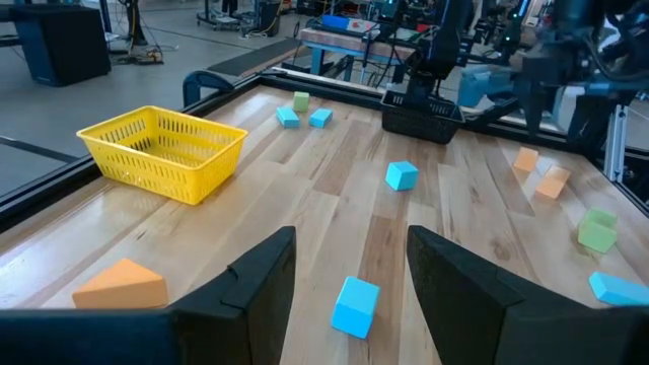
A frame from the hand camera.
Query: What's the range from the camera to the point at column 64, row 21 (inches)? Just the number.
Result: 119.0
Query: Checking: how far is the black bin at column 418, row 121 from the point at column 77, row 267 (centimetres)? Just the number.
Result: 55.0
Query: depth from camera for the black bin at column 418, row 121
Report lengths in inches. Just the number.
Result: 24.4
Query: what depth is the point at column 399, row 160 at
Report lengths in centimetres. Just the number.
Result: 54.9
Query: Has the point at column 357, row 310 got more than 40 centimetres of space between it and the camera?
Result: nope
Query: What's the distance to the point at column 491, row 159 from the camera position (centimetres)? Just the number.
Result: 60.9
